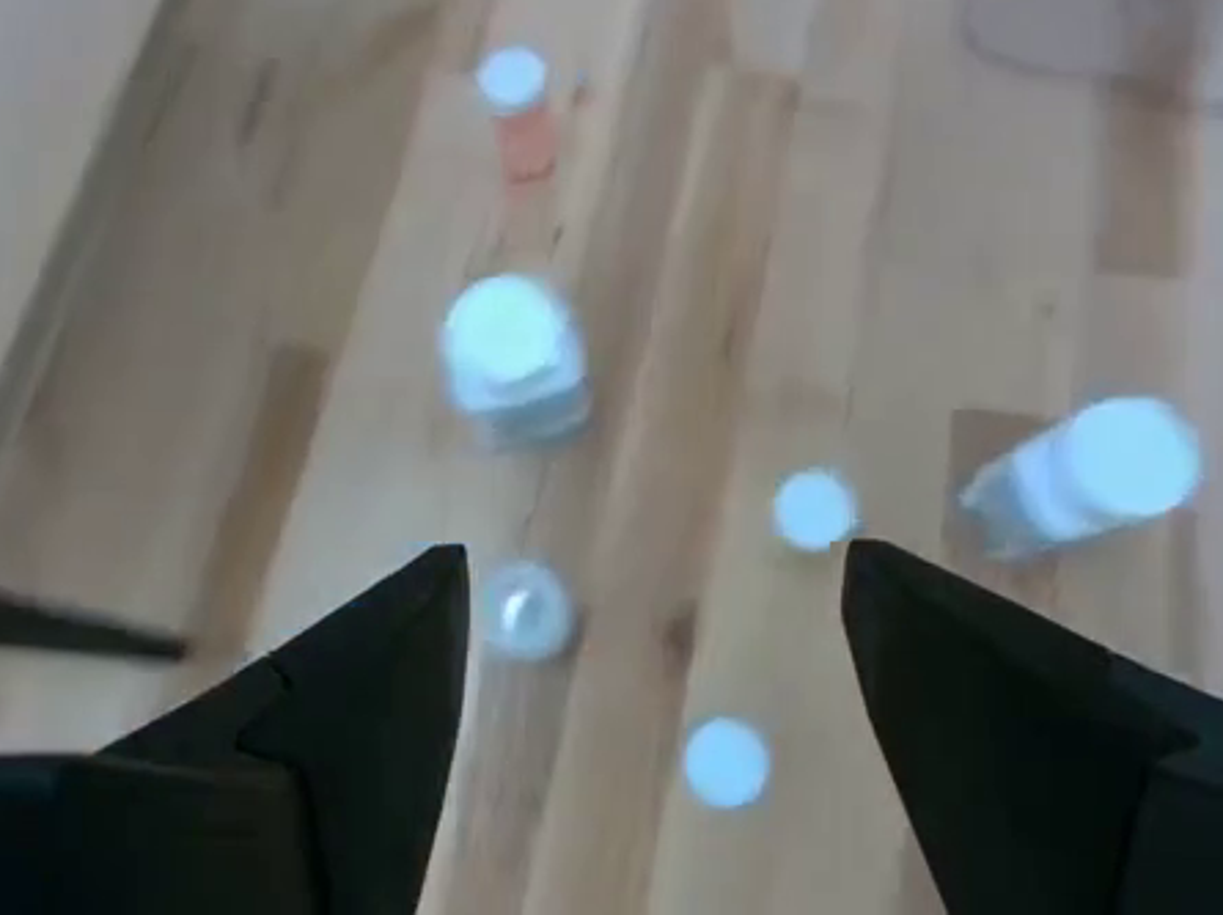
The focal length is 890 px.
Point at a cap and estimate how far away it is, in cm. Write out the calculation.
Pixel: (726, 748)
Opposite edges: (726, 718), (726, 809)
Apparent span = 809 - 718 = 91 px
Physical span ≈ 2.7 cm
Distance = focal length * physical span / apparent span = 890 * 2.7 / 91 = 26.4 cm
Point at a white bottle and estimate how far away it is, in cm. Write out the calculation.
Pixel: (1106, 471)
Opposite edges: (986, 530), (1192, 427)
Apparent span = sqrt((1192 - 986)^2 + (530 - 427)^2) = 230 px
Physical span ≈ 7.8 cm
Distance = focal length * physical span / apparent span = 890 * 7.8 / 230 = 30.2 cm
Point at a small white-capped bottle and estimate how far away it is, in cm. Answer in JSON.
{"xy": [515, 67], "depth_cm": 35.8}
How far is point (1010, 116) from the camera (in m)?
0.409
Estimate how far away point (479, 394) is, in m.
0.306
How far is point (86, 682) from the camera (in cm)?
35.8
